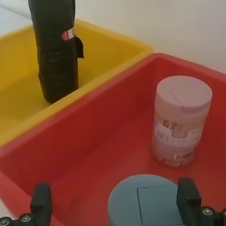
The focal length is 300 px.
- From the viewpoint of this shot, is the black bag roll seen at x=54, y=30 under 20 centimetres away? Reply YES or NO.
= NO
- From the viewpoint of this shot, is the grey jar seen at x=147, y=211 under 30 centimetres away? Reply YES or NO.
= YES
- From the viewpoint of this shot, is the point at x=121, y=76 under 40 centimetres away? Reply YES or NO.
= YES
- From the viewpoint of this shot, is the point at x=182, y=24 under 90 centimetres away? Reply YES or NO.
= YES
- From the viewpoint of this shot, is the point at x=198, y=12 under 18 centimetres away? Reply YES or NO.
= NO
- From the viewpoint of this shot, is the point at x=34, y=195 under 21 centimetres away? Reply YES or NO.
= YES
